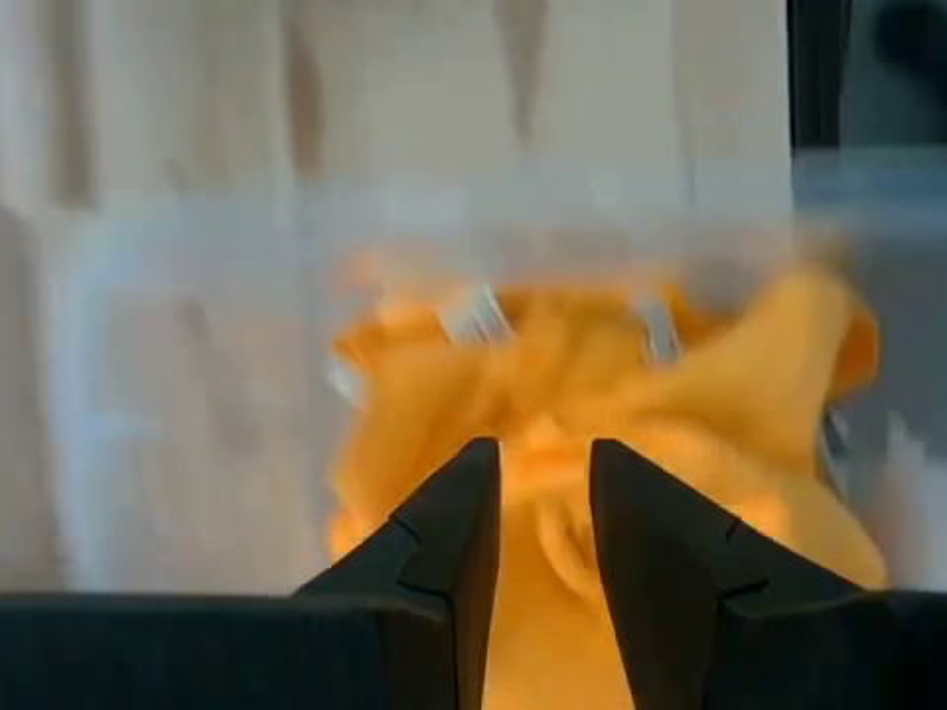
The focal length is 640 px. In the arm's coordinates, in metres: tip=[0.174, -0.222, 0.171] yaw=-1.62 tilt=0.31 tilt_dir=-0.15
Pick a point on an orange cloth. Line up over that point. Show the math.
Orange cloth: at (535, 393)
Where the gripper would land: (516, 407)
Error right in the picture ≈ 0.006 m
Error up in the picture ≈ 0.005 m
Picture right, in the arm's axes = (cos(yaw), sin(yaw)) = (cos(-1.62), sin(-1.62)) = (-0.049, -0.999)
Picture up, in the arm's axes = (-sin(yaw), cos(yaw)) = (0.999, -0.049)
Move = error right × picture right + error up × picture up = 0.006 × (-0.049, -0.999) + 0.005 × (0.999, -0.049) = (0.005, -0.006) m
Target = tip + move = (0.174, -0.222) + (0.005, -0.006) = (0.179, -0.228) m
Length of the move = √(0.005² + (-0.006)²) = 0.008 m
Lined up already (within 0.02 m)? 0.008 < 0.02, so yes
